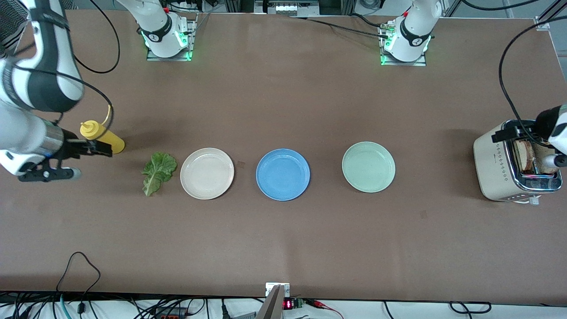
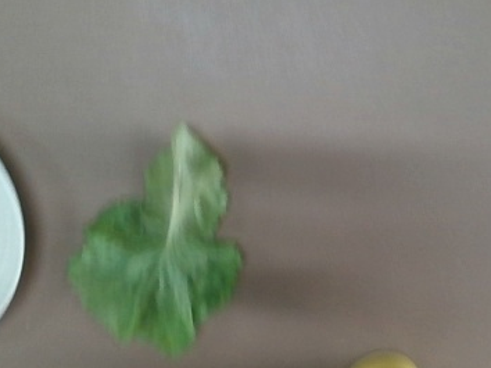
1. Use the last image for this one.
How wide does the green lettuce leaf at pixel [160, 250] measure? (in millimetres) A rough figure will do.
144 millimeters
